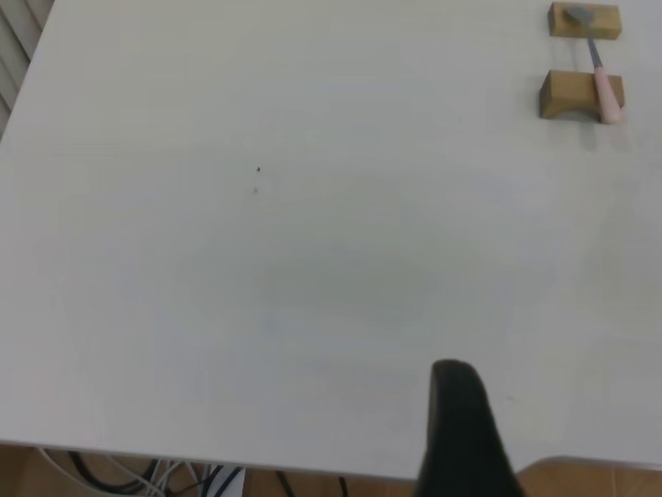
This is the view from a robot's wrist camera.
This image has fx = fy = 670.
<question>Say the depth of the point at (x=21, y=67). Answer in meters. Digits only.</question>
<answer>0.667</answer>
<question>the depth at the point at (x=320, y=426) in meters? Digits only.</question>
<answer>0.460</answer>
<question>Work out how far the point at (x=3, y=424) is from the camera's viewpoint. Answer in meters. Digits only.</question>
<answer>0.462</answer>
